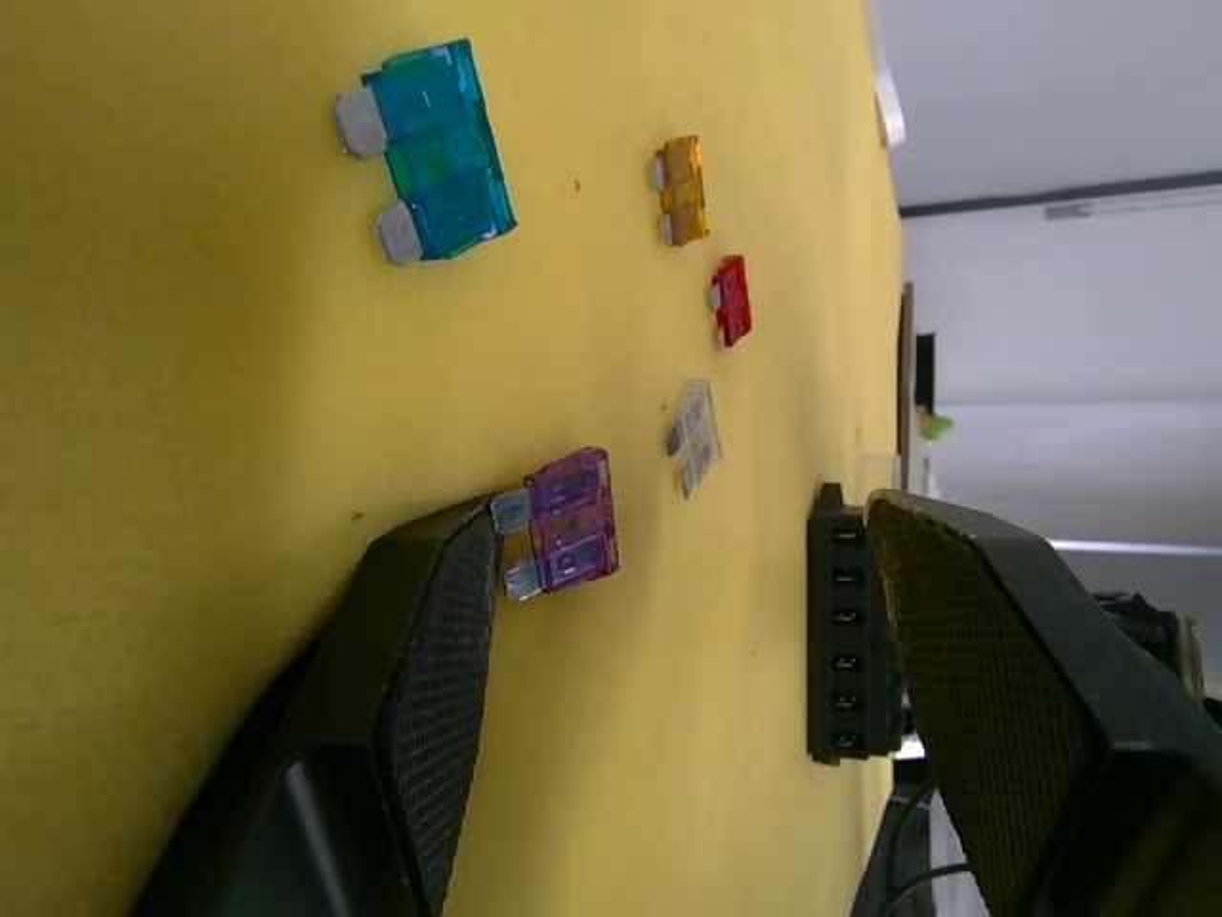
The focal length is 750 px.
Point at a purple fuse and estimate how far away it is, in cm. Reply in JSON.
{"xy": [566, 507], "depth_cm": 9.8}
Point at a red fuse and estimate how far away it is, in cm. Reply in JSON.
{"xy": [728, 295], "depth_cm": 17.1}
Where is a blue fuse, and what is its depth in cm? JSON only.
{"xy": [417, 113], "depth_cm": 7.4}
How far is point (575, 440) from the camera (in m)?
0.111
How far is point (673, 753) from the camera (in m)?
0.143
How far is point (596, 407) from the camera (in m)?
0.116
